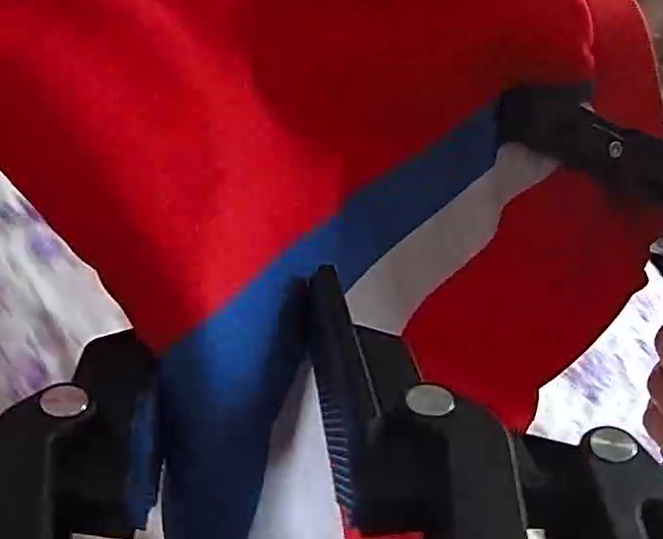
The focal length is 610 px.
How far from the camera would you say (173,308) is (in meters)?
0.103

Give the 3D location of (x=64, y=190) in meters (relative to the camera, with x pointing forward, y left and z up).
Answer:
(0.100, 0.047, 0.013)

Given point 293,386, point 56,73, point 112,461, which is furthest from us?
point 293,386

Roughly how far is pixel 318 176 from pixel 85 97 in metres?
0.058

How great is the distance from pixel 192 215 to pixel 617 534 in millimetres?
86

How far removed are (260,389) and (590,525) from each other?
64mm

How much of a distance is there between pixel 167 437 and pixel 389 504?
4.3cm

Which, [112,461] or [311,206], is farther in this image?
[311,206]

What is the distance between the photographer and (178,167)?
10.8cm

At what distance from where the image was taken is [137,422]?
82mm

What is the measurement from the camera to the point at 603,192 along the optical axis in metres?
0.193

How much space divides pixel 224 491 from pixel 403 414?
39 millimetres

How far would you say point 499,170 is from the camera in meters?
0.188

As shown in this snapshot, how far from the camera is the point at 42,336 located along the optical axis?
22.8 cm

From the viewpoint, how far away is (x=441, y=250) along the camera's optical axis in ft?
0.557

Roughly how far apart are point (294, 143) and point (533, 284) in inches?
3.82

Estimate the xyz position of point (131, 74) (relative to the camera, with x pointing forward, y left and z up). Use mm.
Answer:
(105, 37, 36)

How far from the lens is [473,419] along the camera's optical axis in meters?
0.083

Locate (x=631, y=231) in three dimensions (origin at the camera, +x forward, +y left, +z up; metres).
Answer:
(0.192, -0.104, 0.008)

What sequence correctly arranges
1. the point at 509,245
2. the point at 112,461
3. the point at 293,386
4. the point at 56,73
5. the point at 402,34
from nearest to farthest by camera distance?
1. the point at 112,461
2. the point at 56,73
3. the point at 293,386
4. the point at 402,34
5. the point at 509,245

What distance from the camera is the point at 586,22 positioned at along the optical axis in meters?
0.177

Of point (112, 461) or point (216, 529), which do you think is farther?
point (216, 529)
